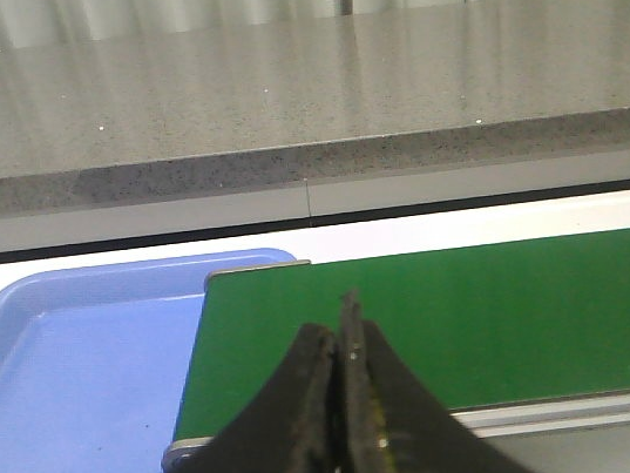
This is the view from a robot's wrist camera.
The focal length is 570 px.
Please tell me the depth of the green conveyor belt at (488, 311) as seen from the camera.
Answer:
~36.3 cm
In this picture, how far from the camera is the blue tray at (66, 370)?
Answer:
~46.5 cm
Who is nearer to the camera, the spot at pixel (387, 204) or the spot at pixel (316, 337)?
Answer:
the spot at pixel (316, 337)
Taking the spot at pixel (442, 343) as the reference, how far behind it is the spot at pixel (31, 325) in depth?
Answer:
~17.3 cm
How far from the camera would you say the spot at pixel (224, 189) is?
Answer:
~59.4 cm
the depth at the spot at pixel (109, 274)?
Answer:
~52.4 cm
Say the depth of the spot at pixel (242, 389).
Answer:
~33.6 cm
